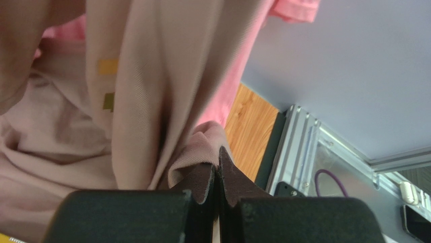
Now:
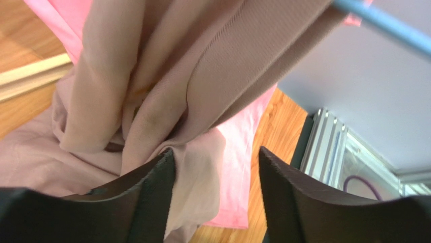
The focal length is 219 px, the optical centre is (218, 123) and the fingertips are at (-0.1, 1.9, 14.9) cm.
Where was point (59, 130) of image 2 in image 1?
[4, 147]
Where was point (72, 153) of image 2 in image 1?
[20, 167]
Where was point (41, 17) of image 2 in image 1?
out of view
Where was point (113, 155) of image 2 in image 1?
[65, 167]
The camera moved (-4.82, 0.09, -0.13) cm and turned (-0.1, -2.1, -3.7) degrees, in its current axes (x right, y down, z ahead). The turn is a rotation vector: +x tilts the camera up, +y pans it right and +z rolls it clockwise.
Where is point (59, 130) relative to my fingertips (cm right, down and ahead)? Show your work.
In image 1: (4, 147)
Lens distortion: small
Corrected for the turn = (4, 147) rotated by (0.1, 2.1, 3.7) degrees = (18, 133)
Disparity in x = 18 - 59 = -41 px
Pixels from centre = 18 - 218 = -200 px
Depth = (focal length * move right - pixels from centre * move ahead) / disparity = (219 * (-4.82) - (-200) * (-0.13)) / (-41) = (-1055.58 - 26) / (-41) = -1081.58 / (-41) = 26.4 cm
Right of the camera ~ -19.5 cm
Down from the camera ~ 0.8 cm
Offset = (right, down, depth) - fingertips = (-19.5, 0.8, 26.4) - (-0.1, 1.9, 14.9) = (-19.4, -1.1, 11.5) cm
Between the fingers? no
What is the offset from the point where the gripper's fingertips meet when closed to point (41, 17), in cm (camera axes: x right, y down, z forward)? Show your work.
In image 1: out of view, so can't triangulate
Depth ~ 25.2 cm
Right of the camera ~ -20.6 cm
Down from the camera ~ -12.4 cm
Offset = (right, down, depth) - fingertips = (-20.6, -12.4, 25.2) - (-0.1, 1.9, 14.9) = (-20.5, -14.3, 10.3) cm
Between the fingers? no
